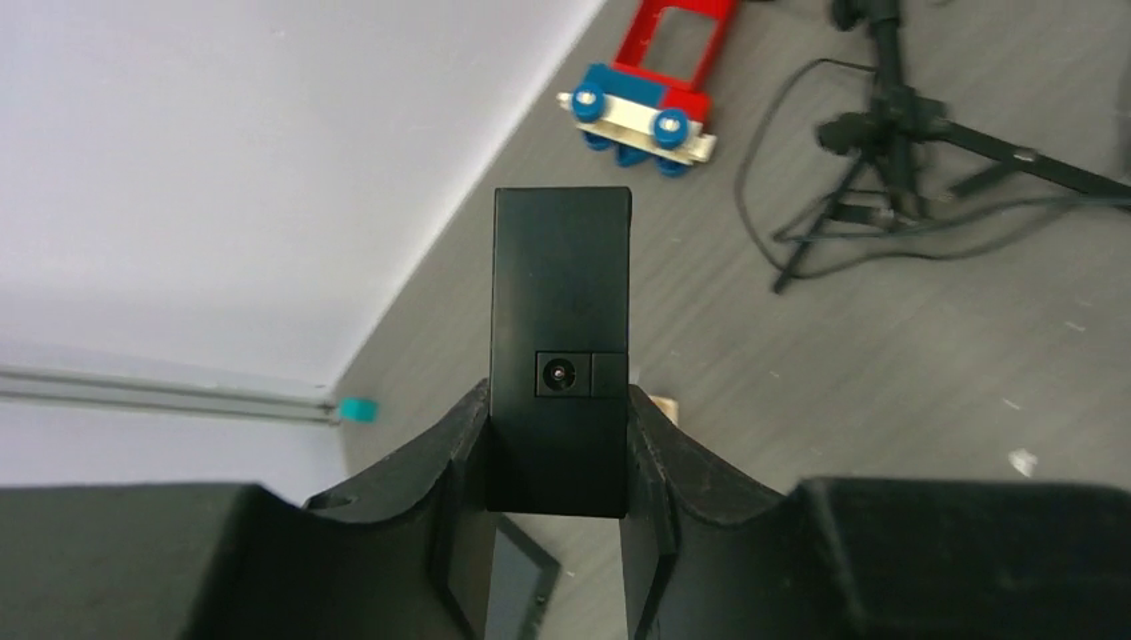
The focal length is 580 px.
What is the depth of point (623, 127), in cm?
43.4
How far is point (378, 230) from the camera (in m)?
0.686
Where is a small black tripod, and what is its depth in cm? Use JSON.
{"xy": [904, 120], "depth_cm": 27.5}
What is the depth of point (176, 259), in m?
0.617
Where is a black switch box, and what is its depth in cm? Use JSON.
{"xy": [559, 300], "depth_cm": 11.3}
